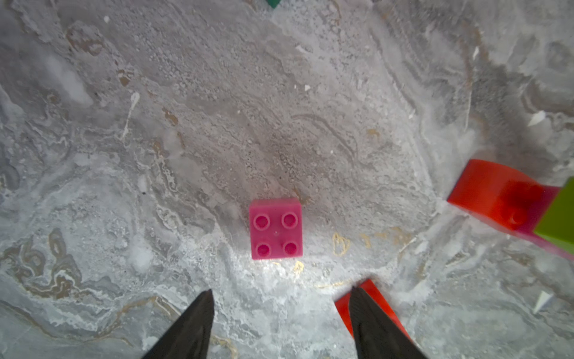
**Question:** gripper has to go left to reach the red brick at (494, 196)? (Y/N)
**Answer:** N.

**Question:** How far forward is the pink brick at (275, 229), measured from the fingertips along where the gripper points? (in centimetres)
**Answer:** Still 3cm.

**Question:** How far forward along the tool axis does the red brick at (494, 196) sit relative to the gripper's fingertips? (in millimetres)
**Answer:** It's 45mm.

